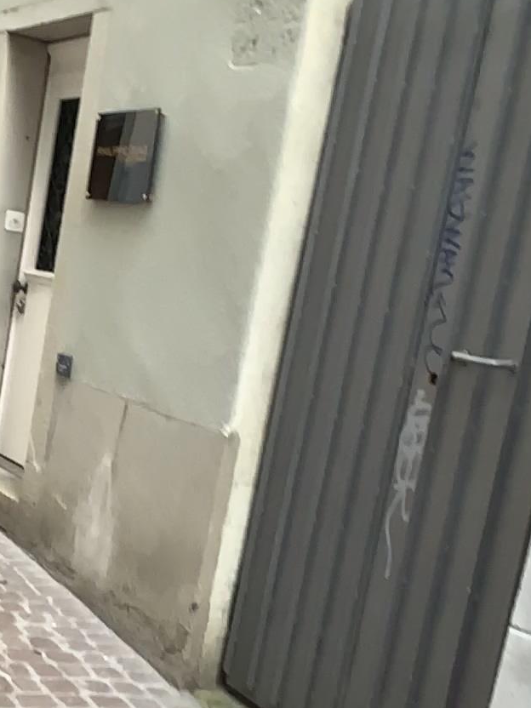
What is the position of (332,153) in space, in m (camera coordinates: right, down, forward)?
(0.18, -0.56, 3.84)

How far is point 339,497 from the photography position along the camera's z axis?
11.7 ft

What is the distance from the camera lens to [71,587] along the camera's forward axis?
15.4 feet

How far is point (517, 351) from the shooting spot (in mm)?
3078

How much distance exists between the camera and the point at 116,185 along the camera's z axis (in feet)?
15.2

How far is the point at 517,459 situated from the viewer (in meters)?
3.02

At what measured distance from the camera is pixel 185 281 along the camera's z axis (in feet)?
13.7

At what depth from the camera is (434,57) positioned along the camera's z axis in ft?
11.5

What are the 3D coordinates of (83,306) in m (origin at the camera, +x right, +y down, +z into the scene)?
(-0.66, -0.17, 4.86)

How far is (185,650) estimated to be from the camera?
389 cm

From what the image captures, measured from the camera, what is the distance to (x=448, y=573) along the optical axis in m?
3.14
